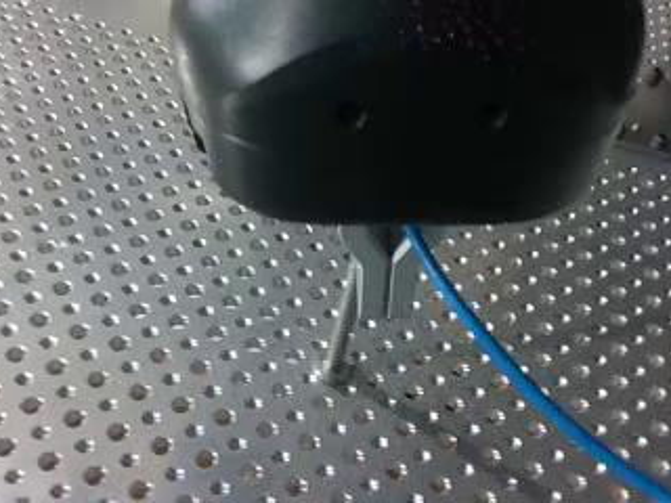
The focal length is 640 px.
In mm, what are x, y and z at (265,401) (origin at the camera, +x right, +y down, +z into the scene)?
(-32, 69, 292)

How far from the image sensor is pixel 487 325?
0.332 meters

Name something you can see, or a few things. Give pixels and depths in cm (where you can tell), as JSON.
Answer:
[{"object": "thin upright post", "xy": [340, 334], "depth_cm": 27.8}, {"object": "blue cable", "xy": [516, 378]}]

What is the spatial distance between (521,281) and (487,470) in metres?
0.114

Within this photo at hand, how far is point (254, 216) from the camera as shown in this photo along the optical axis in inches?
14.22

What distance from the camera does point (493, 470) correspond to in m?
0.284

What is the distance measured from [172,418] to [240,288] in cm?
7.7

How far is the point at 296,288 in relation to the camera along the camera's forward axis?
334 mm

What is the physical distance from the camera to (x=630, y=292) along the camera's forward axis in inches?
14.17

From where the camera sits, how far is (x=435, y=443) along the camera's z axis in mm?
289

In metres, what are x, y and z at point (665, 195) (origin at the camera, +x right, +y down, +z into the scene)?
(0.214, -0.036, 0.416)

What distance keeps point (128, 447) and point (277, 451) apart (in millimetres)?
63

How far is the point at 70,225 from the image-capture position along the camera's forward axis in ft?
1.136

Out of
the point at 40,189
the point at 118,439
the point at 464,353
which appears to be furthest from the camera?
the point at 40,189

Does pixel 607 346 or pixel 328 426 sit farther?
pixel 607 346

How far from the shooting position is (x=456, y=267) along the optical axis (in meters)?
0.356

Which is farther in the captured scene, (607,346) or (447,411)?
(607,346)

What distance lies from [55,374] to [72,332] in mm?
22
